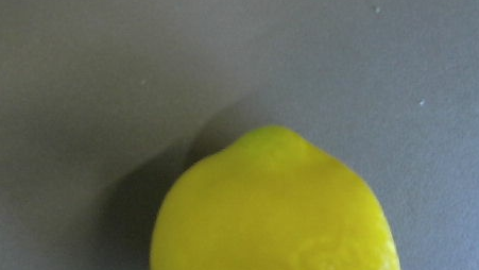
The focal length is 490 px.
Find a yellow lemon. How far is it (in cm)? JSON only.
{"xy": [272, 235], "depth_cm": 10.8}
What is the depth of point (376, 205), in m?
0.120
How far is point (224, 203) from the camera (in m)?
0.114
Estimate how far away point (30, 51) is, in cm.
14.7
